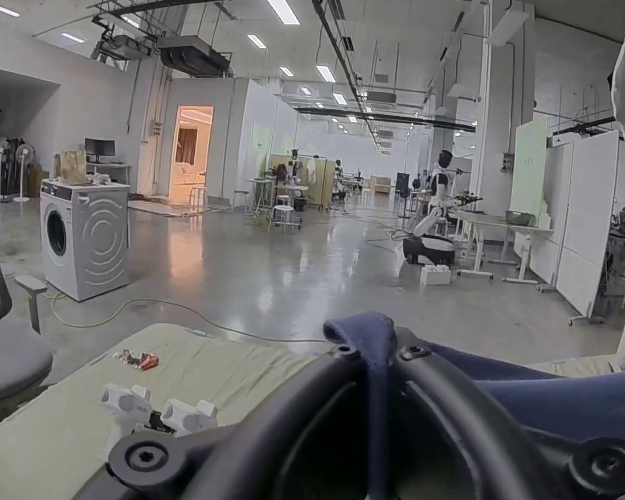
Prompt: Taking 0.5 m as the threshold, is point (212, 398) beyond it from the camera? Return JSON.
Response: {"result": true}

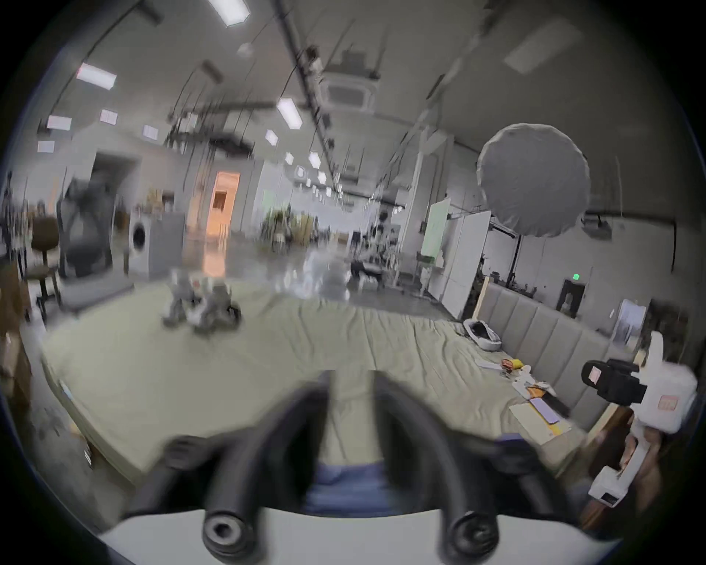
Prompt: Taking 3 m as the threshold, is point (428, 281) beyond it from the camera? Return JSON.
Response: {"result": true}

